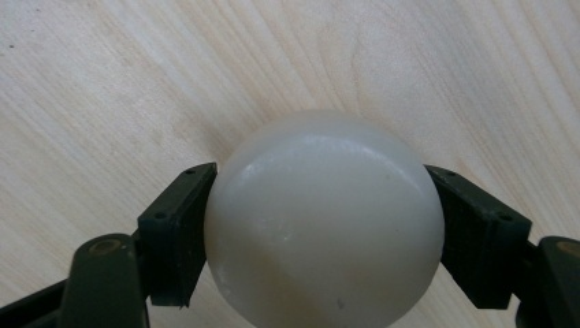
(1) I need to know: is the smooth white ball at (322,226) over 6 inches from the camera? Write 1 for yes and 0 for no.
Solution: 0
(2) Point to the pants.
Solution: no pants visible
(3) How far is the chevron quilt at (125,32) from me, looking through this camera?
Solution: no chevron quilt in view
